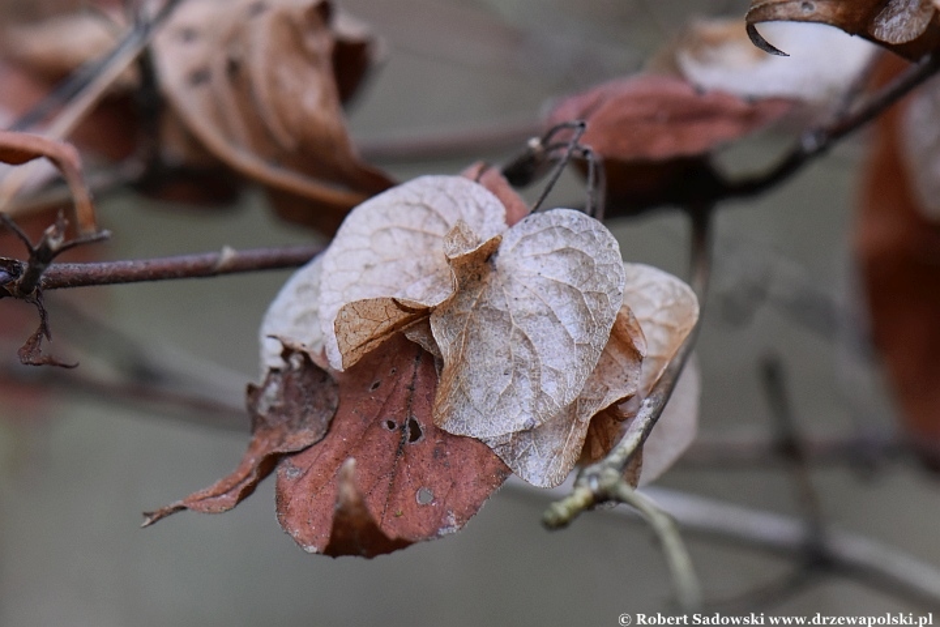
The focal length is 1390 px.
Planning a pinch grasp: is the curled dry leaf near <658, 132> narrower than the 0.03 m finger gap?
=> yes
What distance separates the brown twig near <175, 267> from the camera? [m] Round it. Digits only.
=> 0.14
